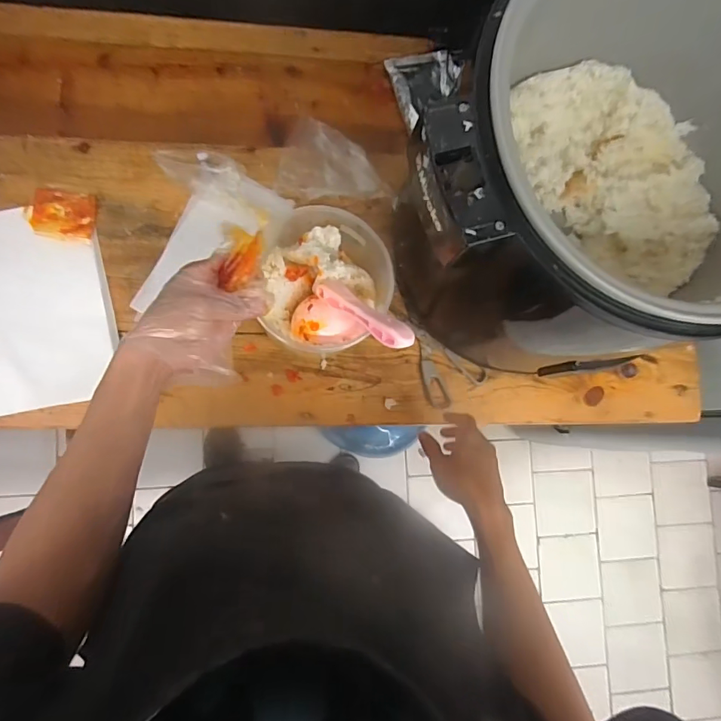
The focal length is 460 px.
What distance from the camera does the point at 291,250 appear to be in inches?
23.94

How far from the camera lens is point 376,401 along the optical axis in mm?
668

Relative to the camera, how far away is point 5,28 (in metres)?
0.67

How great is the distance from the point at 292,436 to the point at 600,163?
1.00 metres

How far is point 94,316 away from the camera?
2.044 ft

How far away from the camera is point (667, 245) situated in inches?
23.44

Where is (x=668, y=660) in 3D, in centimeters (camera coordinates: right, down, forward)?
(101.6, 100.2, 151.7)

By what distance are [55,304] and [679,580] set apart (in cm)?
189.8

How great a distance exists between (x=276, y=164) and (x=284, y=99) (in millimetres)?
115

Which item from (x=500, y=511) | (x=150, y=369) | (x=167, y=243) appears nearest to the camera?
(x=150, y=369)

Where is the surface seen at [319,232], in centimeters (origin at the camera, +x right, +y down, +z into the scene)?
(-5.5, -16.1, 60.7)

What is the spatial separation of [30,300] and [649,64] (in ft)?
2.82

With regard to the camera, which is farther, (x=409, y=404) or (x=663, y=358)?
(x=663, y=358)

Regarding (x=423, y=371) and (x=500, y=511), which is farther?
(x=423, y=371)

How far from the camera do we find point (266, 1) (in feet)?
2.27

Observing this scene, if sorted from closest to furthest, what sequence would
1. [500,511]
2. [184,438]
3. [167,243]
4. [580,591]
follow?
[500,511] → [167,243] → [184,438] → [580,591]

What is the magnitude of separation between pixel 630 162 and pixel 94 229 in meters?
0.70

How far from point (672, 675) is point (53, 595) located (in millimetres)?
1934

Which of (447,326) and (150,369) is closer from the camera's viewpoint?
(150,369)

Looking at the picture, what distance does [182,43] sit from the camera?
0.69 metres

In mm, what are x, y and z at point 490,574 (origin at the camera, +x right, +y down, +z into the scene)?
(126, 212, 443)

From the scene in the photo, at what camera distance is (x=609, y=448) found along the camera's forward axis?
157.9cm

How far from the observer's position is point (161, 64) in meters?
0.69
